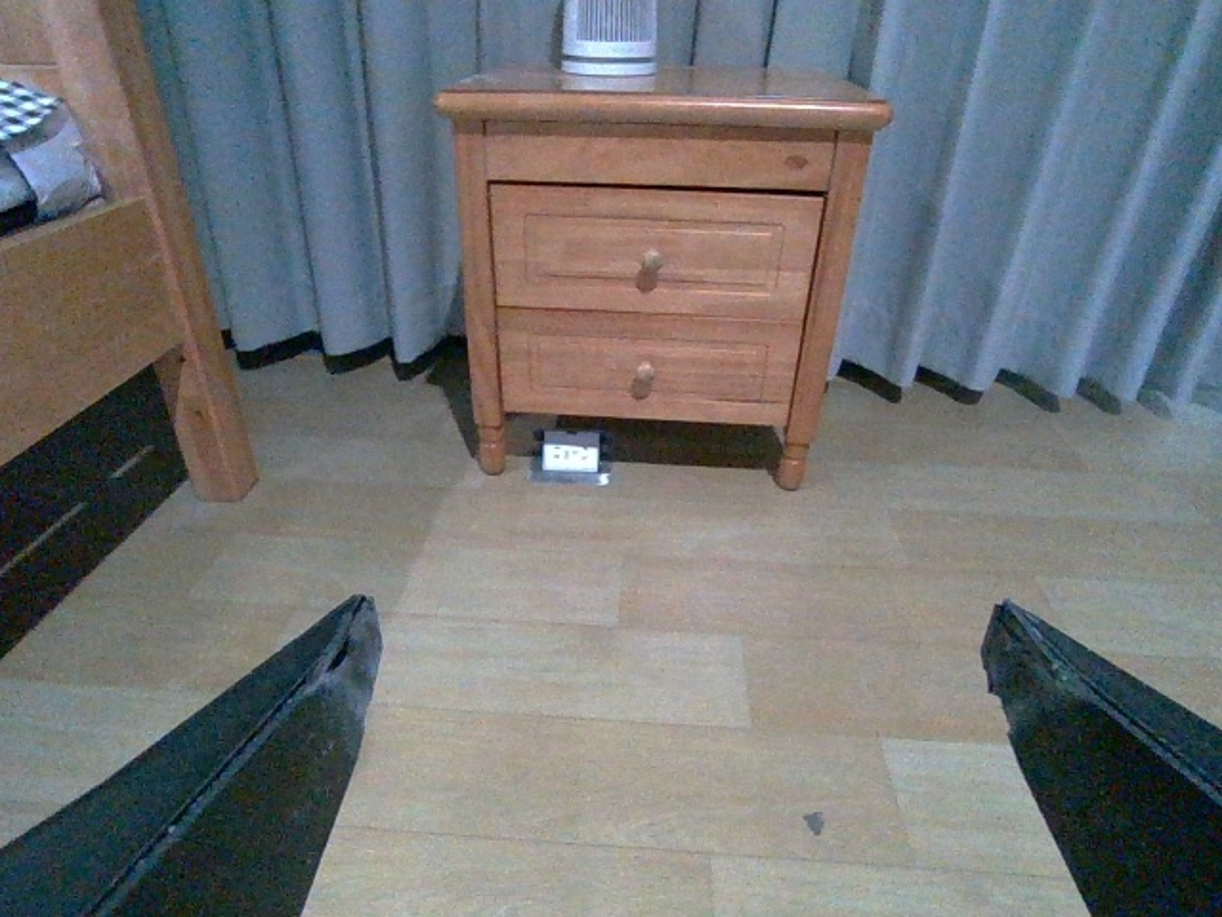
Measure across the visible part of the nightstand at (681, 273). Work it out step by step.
True size ≈ 44.5 cm
Opposite edges: (464, 263), (843, 282)
Size in the image = sqrt((843 - 464)^2 + (282 - 263)^2) = 379 px
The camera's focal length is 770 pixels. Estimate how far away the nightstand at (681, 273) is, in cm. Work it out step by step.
Distance from the camera = focal length * true size / size in the image = 770 * 44.5 / 379 = 90.4 cm
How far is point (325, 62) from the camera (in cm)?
105.2
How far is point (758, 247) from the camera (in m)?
0.876
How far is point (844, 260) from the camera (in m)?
0.870
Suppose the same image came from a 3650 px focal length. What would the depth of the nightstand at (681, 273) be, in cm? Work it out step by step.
Distance from the camera = focal length * true size / size in the image = 3650 * 44.5 / 379 = 428.6 cm
